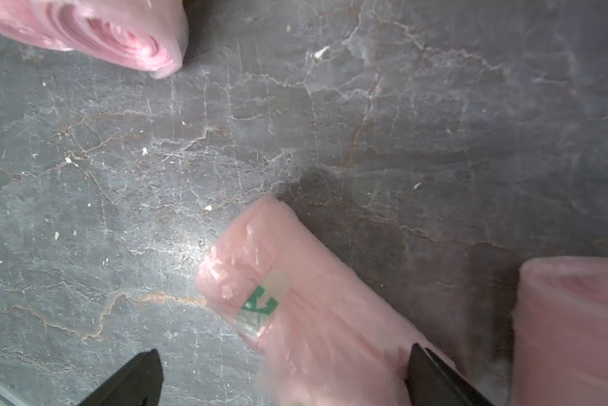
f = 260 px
gripper-frame vertical shift to the pale pink crinkly plastic roll near (130,33) ... up by 0.107 meters
the pale pink crinkly plastic roll near (130,33) left-right relation to gripper ... left
camera depth of the pale pink crinkly plastic roll near (130,33) ... 0.111 meters
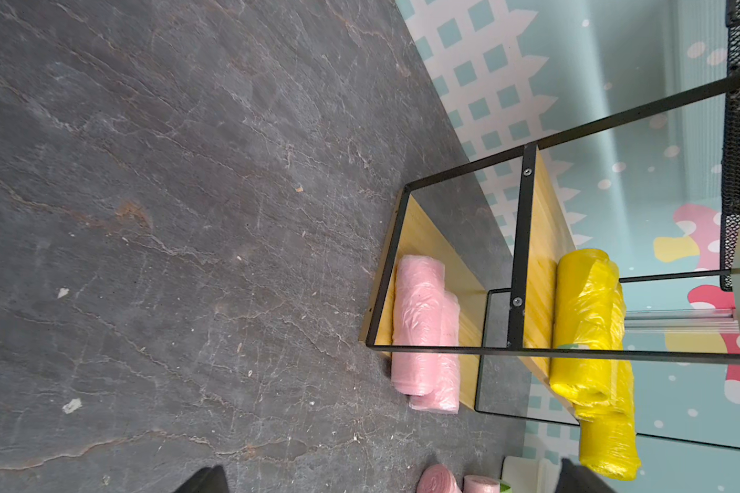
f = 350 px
the yellow roll near (587,270) left-right relation to gripper ... right
camera depth of the yellow roll near (587,270) ... 0.335 meters
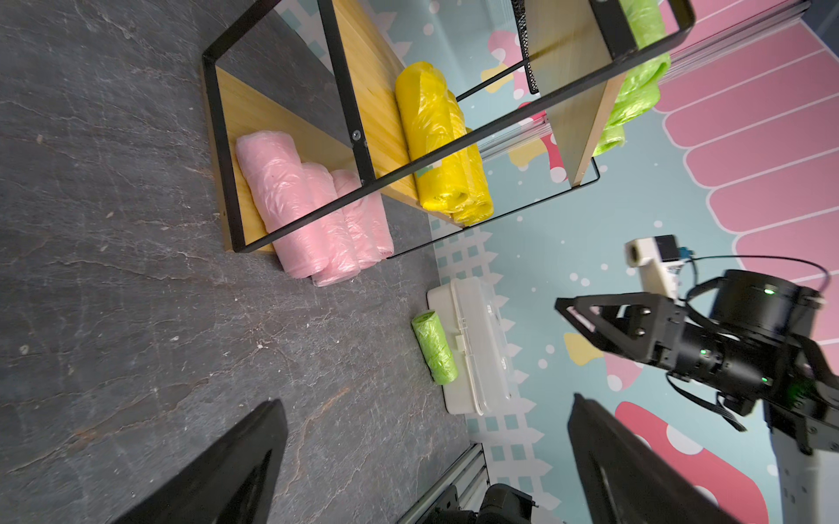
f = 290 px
the pale pink roll near (269,160) left-right relation to gripper ... left
camera depth of the pale pink roll near (269,160) ... 0.296 meters
